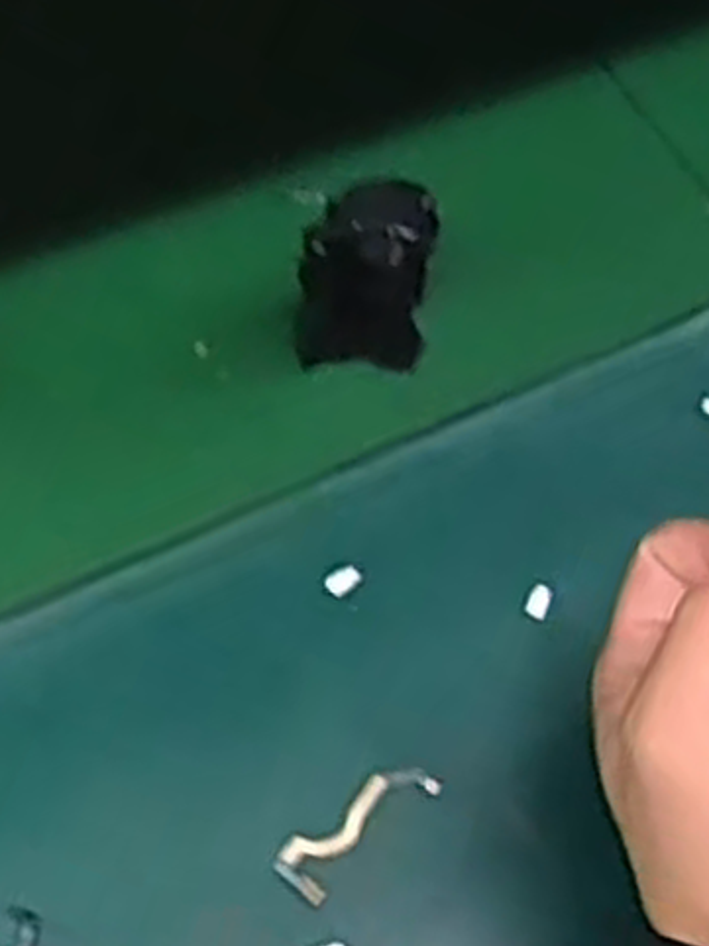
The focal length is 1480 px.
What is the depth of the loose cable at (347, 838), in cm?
44.8
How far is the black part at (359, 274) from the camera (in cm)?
53.6
